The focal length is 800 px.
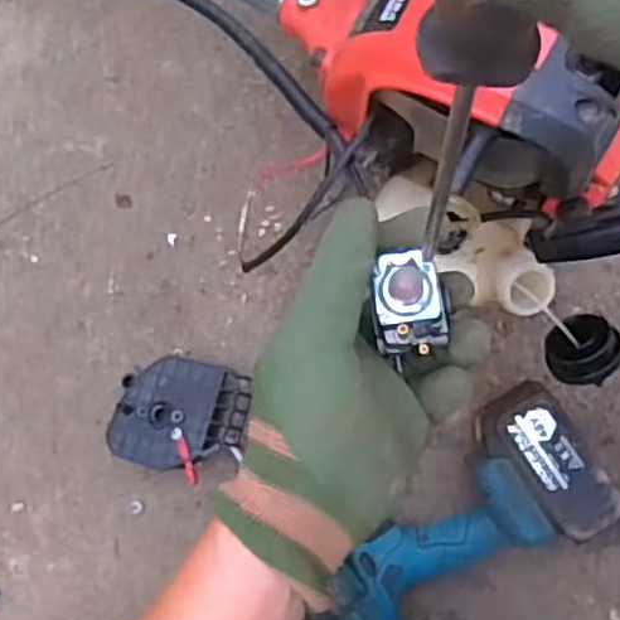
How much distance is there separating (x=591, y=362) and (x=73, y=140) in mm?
469

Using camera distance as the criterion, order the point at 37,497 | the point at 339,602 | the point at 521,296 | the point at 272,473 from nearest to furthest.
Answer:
the point at 272,473
the point at 521,296
the point at 339,602
the point at 37,497

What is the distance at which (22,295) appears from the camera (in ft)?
2.247

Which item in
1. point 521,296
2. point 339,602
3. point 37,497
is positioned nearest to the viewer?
point 521,296

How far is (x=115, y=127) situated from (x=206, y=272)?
0.156 metres

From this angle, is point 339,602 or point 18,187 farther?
point 18,187

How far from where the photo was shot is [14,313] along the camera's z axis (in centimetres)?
68.3

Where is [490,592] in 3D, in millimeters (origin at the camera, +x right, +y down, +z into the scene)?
(145, 227, 654)

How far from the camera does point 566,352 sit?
0.519m

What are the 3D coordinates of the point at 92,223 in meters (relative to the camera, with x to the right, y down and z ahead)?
(-0.190, -0.076, 0.694)

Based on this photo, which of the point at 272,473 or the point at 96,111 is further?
the point at 96,111

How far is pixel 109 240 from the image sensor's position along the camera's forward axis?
2.270 feet

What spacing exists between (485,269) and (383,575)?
252 mm

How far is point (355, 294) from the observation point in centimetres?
32.1

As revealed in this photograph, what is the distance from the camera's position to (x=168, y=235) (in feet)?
2.264

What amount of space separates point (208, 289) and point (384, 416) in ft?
1.209

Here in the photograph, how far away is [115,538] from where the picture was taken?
2.185 ft

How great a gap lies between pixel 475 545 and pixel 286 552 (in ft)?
1.129

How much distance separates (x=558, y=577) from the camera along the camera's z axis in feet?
2.129

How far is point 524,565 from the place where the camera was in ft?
2.142

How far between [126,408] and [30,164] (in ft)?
0.776

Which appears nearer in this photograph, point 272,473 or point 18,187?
point 272,473

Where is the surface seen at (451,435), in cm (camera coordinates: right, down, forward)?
(11.5, 10.2, 66.1)
